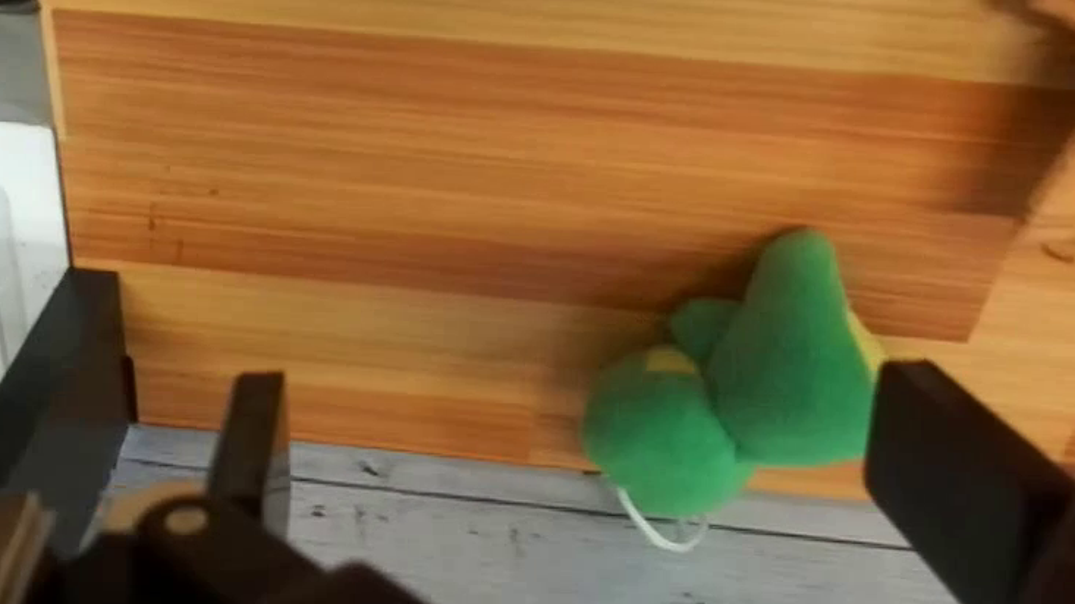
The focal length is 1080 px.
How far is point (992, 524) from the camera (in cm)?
12.1
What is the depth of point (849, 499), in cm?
26.5
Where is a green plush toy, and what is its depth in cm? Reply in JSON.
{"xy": [736, 400], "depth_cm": 22.0}
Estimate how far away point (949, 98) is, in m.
0.205
